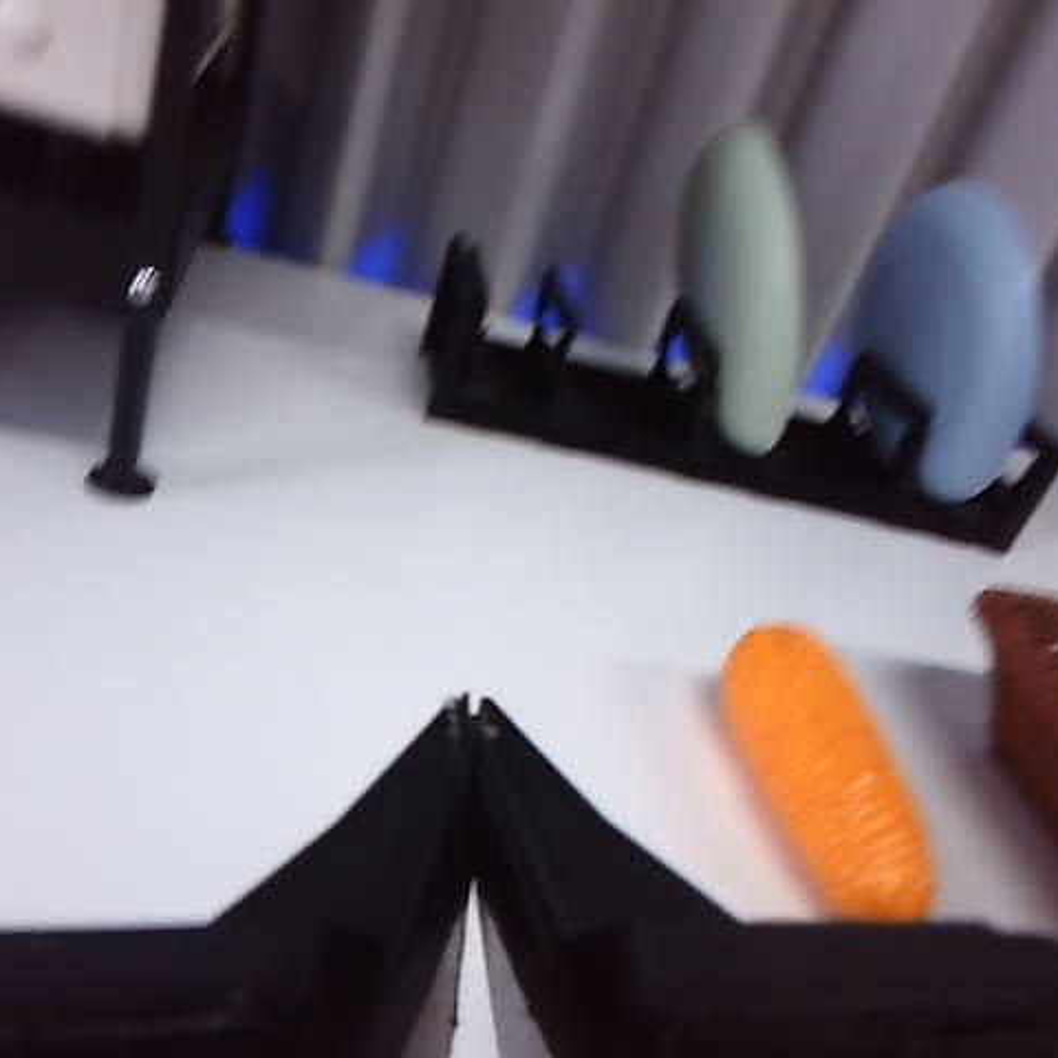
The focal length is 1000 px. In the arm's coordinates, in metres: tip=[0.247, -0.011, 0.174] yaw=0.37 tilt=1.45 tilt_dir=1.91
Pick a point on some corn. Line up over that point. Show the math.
Corn: at (829, 765)
Where the gripper would land: below the image
Gap right in the image ~ 0.160 m
Gap up in the image ~ 0.164 m
Image right, in the arm's axes = (cos(yaw), sin(yaw)) = (cos(0.37), sin(0.37)) = (0.932, 0.362)
Image up, in the arm's axes = (-sin(yaw), cos(yaw)) = (-0.362, 0.932)
Move = gap right * image right + gap up * image up = 0.160 * (0.932, 0.362) + 0.164 * (-0.362, 0.932) = (0.090, 0.211) m
Goal = tip + move = (0.247, -0.011) + (0.090, 0.211) = (0.337, 0.200) m
Length of the move = sqrt(0.090**2 + 0.211**2) = 0.229 m
Already lined up (within 0.02 m)? 0.229 >= 0.02, so no
